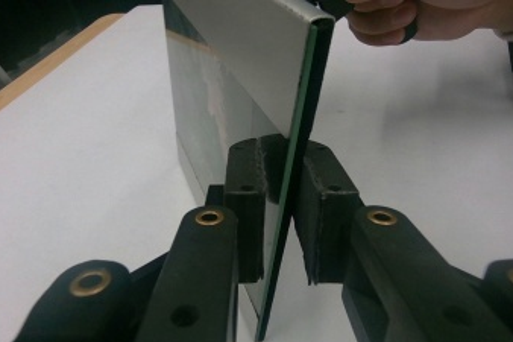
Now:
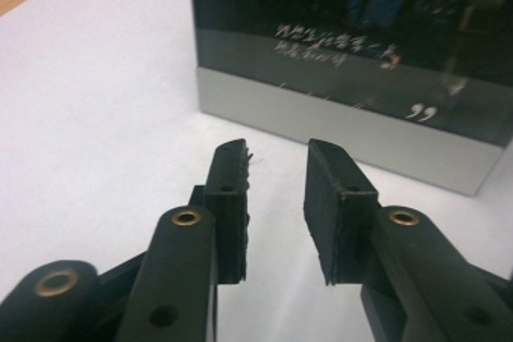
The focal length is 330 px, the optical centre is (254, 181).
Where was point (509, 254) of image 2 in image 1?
out of view
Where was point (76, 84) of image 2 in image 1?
[17, 208]
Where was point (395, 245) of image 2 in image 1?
on the gripper
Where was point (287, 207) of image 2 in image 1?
hidden
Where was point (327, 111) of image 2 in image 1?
hidden
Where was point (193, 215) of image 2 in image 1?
on the gripper
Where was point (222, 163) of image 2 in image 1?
on the gripper
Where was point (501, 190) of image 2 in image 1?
hidden
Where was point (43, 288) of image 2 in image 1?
on the gripper
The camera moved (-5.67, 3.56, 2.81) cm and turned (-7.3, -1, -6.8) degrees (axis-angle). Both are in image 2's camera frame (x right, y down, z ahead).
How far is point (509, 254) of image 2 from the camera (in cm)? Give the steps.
In image 1: out of view, so can't triangulate
Depth ≈ 13.8 cm
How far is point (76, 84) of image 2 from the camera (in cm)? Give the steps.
In image 1: (17, 208)
Lens distortion: small
Without the rotation = (17, 208) rotated by (7.3, 1, 6.8) degrees = (26, 138)
Shift in y = 138 - 84 = 54 px
Pixels from centre = 138 - 181 = -43 px
Depth = (focal length * move down - pixels from centre * move ahead) / shift = (330 * 3.56 - (-43) * 2.81) / 54 = (1174.8 - (-120.83)) / 54 = 1295.63 / 54 = 24.0 cm
